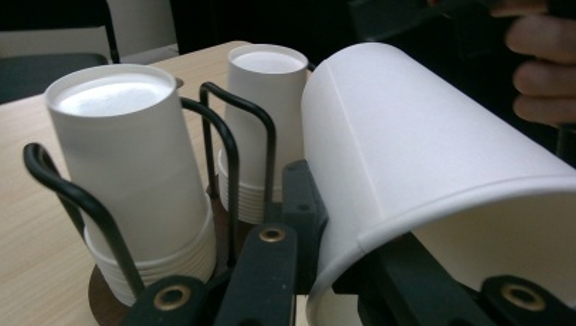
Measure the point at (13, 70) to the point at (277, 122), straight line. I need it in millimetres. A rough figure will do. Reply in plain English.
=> My estimate is 1140 mm.
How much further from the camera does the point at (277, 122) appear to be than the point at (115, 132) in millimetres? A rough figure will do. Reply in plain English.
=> Approximately 84 mm.
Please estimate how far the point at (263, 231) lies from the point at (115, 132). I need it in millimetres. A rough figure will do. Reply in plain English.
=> Just about 90 mm.
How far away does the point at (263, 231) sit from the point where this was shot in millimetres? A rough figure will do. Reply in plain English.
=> Looks like 71 mm.
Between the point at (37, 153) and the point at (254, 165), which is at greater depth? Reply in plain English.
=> It's the point at (254, 165).
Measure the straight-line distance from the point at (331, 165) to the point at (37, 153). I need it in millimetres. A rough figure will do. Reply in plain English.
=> Approximately 133 mm.
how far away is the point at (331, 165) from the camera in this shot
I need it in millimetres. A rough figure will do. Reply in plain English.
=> Looks like 90 mm.
